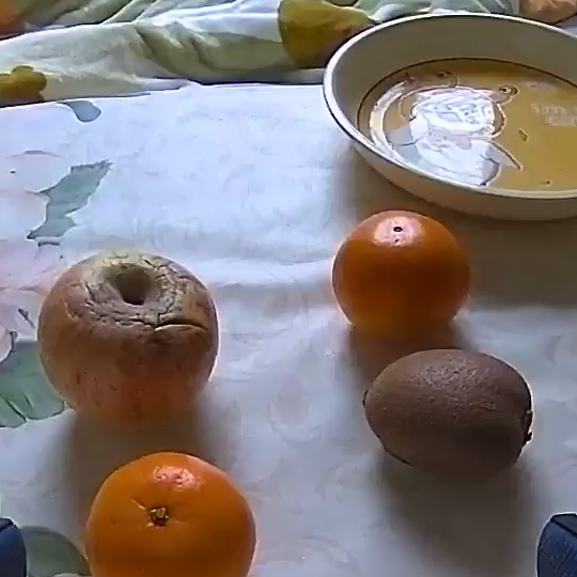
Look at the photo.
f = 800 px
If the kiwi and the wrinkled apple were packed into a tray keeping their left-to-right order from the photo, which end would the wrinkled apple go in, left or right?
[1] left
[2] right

[1] left

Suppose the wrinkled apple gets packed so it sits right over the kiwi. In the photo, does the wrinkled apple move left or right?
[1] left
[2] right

[2] right

